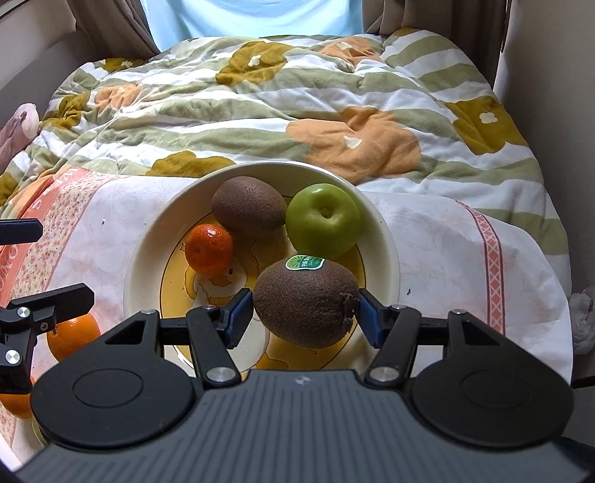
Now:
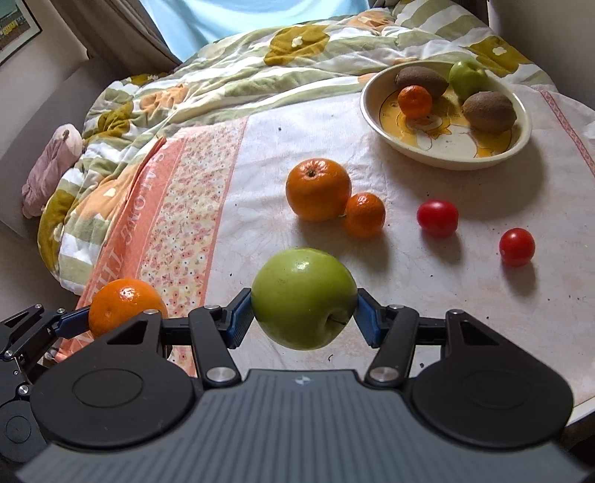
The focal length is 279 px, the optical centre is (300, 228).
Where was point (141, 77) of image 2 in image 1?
[115, 62]
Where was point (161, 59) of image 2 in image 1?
[141, 45]
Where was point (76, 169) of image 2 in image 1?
[26, 154]
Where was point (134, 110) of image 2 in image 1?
[89, 103]
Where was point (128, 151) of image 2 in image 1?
[71, 147]
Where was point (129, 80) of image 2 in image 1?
[103, 63]
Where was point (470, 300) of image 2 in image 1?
out of view
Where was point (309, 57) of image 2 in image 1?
[257, 82]
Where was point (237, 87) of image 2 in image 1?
[172, 106]
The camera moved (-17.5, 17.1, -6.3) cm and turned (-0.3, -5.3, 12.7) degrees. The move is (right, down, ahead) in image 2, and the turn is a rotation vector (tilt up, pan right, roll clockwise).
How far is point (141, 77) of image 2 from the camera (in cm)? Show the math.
Same point in image 1: (115, 62)
Lens distortion: too large to triangulate
Depth ≈ 116.9 cm
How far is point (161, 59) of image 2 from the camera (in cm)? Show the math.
Same point in image 1: (141, 45)
Lens distortion: too large to triangulate
Depth ≈ 122.3 cm
